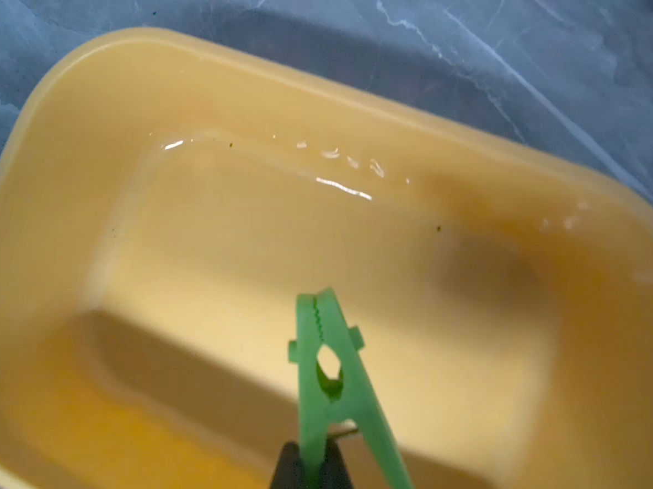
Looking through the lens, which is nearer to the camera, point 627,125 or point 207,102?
point 207,102

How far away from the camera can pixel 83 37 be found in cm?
20.8

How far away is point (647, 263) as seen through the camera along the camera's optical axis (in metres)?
0.126

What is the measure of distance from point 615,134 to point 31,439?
0.279 metres

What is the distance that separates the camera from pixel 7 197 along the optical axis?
0.123 meters

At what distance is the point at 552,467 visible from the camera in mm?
157

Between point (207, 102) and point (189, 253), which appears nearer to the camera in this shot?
point (207, 102)

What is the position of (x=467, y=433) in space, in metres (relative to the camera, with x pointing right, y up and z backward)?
(0.064, -0.081, -0.174)

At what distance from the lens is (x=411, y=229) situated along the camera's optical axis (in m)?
0.185

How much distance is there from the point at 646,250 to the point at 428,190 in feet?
0.261

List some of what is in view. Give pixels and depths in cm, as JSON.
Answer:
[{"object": "storage box", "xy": [6, 169], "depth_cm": 12.1}, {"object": "green clothespin", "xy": [332, 387], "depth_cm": 8.5}]

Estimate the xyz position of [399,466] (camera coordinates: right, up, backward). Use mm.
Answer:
(16, -47, -85)

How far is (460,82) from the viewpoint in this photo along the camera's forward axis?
195 millimetres

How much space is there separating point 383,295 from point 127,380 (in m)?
0.135

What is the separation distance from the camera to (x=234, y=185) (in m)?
0.191

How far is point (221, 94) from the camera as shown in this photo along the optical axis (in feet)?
0.507

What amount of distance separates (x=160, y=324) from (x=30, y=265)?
6.3 centimetres

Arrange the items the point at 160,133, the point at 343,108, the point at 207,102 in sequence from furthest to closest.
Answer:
the point at 160,133, the point at 207,102, the point at 343,108
